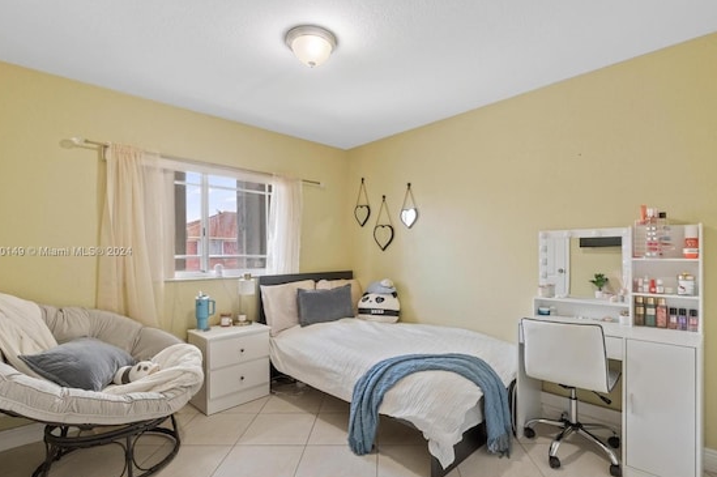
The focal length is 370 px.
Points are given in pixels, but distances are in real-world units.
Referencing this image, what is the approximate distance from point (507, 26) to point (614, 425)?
106 inches

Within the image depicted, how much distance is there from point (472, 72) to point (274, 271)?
2.65 meters

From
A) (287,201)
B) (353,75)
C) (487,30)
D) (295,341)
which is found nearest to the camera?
(487,30)

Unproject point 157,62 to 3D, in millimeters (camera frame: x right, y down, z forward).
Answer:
(-1347, -1185, 2616)

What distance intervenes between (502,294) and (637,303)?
1.00 meters

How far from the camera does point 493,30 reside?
214 cm

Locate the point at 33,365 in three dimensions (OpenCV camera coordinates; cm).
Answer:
(-182, 72, 215)

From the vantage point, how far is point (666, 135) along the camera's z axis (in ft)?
7.38

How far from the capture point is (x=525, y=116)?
2.97 meters

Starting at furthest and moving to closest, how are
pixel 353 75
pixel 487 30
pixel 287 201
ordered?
pixel 287 201 → pixel 353 75 → pixel 487 30

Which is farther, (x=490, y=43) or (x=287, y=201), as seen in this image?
(x=287, y=201)

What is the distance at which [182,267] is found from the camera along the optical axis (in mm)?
3466

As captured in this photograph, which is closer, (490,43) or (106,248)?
(490,43)

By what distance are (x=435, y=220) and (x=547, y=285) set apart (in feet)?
4.20

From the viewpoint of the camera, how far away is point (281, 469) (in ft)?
7.25

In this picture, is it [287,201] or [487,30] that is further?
[287,201]

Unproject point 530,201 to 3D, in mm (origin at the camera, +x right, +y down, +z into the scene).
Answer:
(1425, -298, 2929)

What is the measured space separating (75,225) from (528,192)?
139 inches

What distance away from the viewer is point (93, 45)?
2.44 meters

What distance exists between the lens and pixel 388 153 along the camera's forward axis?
419cm

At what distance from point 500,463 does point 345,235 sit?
3.05 m

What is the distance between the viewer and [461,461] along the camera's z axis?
220cm

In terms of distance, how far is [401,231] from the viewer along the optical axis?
4.02 m
